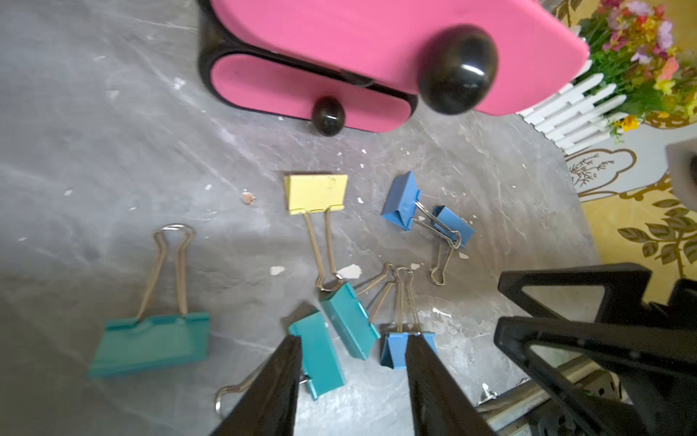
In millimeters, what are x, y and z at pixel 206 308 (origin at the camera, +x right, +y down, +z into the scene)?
(-97, 61, 164)

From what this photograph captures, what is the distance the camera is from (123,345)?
13.2 centimetres

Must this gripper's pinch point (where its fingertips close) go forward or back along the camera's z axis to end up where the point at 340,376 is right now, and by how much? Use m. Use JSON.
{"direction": "forward", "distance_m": 0.081}

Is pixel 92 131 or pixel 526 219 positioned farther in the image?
pixel 526 219

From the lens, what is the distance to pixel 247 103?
20.4cm

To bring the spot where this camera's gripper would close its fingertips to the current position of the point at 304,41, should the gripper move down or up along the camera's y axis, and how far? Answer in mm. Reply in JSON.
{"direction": "up", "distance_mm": 116}

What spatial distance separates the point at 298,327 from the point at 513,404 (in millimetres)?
255

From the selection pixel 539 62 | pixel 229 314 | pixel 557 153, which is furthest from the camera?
pixel 557 153

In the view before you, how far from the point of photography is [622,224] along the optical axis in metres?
0.50

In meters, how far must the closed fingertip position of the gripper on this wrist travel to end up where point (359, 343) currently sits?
0.11

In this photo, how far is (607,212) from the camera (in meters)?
0.52

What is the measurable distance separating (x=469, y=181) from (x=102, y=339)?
389 millimetres

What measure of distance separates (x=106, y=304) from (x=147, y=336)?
0.107 ft

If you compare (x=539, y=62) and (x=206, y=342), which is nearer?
(x=539, y=62)

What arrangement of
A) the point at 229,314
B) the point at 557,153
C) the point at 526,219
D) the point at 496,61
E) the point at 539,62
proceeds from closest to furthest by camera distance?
1. the point at 496,61
2. the point at 539,62
3. the point at 229,314
4. the point at 526,219
5. the point at 557,153

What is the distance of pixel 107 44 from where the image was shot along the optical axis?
182mm

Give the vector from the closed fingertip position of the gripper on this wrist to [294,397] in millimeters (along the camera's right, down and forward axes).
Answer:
(-22, 19, 1)

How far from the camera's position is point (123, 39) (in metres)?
0.19

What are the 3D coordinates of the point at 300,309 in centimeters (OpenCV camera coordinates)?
(-3.9, 7.2, 19.2)

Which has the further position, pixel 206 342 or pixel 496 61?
pixel 206 342

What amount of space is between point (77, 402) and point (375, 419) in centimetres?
18.8

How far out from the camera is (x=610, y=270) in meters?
0.15

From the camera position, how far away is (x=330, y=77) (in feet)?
0.63

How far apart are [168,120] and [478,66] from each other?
211 mm

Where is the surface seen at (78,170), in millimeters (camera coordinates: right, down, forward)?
(-173, -25, 154)

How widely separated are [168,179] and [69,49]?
0.11 metres

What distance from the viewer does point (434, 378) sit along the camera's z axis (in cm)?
7.1
